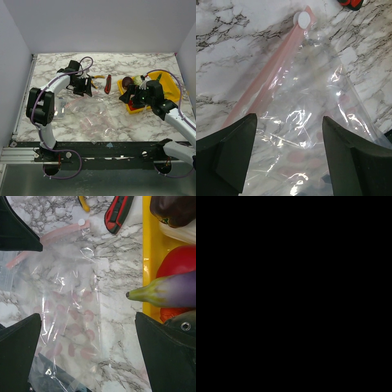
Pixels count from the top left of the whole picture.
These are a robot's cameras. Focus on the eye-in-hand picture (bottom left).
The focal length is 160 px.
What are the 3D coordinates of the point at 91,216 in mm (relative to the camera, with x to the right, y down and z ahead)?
(-15, -167, 344)

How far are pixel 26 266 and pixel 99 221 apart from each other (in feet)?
0.84

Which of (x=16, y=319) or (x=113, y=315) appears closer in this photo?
(x=113, y=315)

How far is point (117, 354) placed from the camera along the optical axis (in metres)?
0.30

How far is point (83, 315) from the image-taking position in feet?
1.15

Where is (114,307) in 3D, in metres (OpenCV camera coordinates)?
(0.032, 0.026, 0.310)

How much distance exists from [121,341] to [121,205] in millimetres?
251

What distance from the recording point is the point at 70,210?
375mm

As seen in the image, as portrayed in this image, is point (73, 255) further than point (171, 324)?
Yes

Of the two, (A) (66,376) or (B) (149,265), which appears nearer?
(B) (149,265)

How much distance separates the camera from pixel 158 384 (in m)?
0.10

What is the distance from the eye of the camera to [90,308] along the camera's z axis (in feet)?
1.11

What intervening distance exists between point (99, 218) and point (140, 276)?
15.4cm

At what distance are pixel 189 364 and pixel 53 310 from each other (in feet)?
1.20

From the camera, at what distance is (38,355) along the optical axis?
0.42m

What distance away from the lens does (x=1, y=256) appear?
488mm

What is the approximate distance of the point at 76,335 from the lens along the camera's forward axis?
0.36 meters
